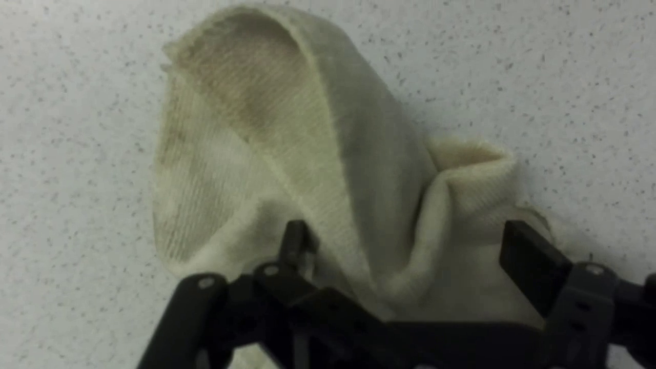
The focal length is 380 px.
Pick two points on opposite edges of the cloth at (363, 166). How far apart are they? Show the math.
Physical span ≈ 14.9 cm
Edge pixels: (157, 143), (515, 183)
Span in the image = sqrt((515 - 157)^2 + (183 - 143)^2) = 360 px
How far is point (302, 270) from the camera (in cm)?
13.8
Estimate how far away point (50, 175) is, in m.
0.172
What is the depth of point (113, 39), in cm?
16.2
